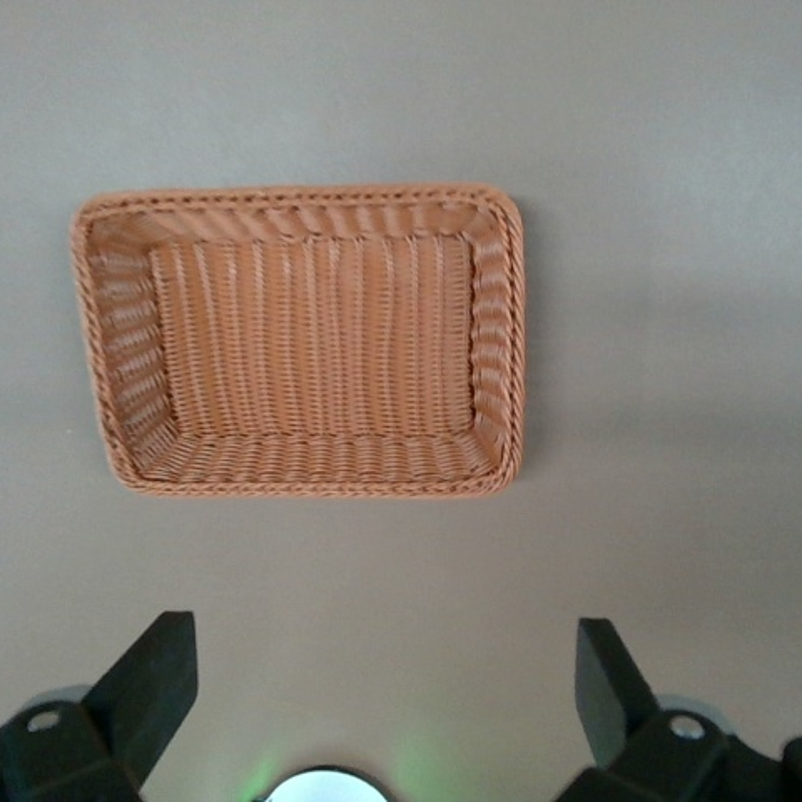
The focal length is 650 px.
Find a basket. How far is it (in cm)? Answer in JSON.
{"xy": [298, 341], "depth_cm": 56.6}
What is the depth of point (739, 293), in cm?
54.3
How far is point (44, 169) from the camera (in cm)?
53.4
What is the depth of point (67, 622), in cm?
64.7
